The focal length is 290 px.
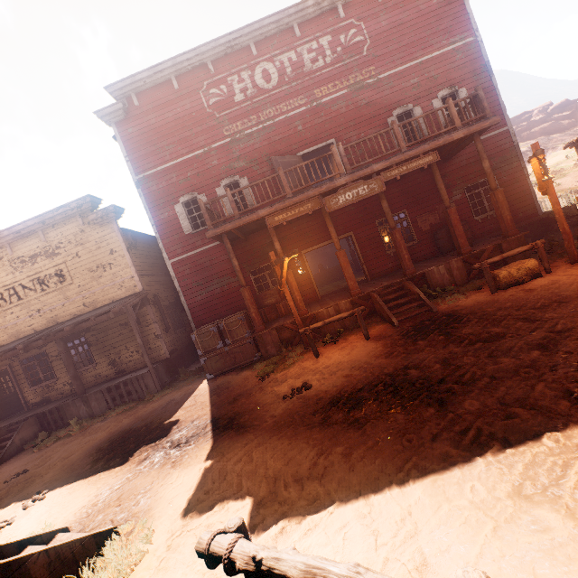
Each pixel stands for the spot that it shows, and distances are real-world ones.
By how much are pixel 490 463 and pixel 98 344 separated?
49.1 ft

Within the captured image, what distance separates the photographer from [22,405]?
14.8 meters

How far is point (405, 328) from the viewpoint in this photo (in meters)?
7.86

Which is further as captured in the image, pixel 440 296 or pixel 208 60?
pixel 208 60

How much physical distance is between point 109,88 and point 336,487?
16485 mm

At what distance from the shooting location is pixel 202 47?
1225cm

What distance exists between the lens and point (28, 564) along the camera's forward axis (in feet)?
10.1

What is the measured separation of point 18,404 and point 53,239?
8.77 m

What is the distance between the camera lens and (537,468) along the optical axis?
8.59ft

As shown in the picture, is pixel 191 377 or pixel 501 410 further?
pixel 191 377

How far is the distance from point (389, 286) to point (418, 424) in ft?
22.7

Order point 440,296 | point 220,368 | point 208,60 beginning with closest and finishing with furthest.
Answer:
1. point 440,296
2. point 220,368
3. point 208,60

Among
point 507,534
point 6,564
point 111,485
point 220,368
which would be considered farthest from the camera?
point 220,368

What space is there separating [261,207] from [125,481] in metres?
10.5

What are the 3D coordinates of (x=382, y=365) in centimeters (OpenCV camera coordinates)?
(196, 160, 606)

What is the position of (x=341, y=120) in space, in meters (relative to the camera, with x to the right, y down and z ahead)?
(2.29, -7.29, 12.51)

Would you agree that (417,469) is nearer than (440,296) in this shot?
Yes

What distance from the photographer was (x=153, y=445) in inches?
256

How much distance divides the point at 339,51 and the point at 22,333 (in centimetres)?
1899

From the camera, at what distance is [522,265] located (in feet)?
25.5

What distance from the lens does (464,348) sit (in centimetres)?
543

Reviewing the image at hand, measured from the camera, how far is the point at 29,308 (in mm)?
13281

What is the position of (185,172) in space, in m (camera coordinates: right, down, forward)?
(-4.59, -5.19, 12.83)
